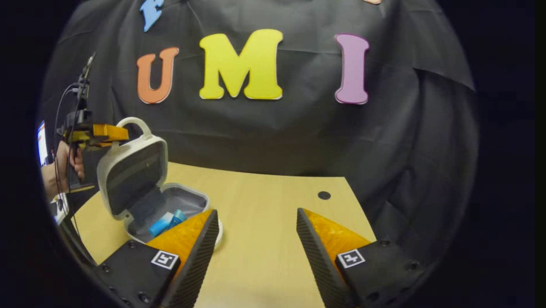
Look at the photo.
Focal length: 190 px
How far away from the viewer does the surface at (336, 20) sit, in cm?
The surface at (336, 20) sits about 62 cm away.
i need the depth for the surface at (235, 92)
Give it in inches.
It's roughly 31 in from the lens.
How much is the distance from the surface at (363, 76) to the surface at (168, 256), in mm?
Best guess: 910 mm.
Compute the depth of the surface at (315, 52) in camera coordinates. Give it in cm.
70 cm.
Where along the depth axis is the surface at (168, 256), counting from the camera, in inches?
That's 3 in.
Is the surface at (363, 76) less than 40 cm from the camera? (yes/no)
No.
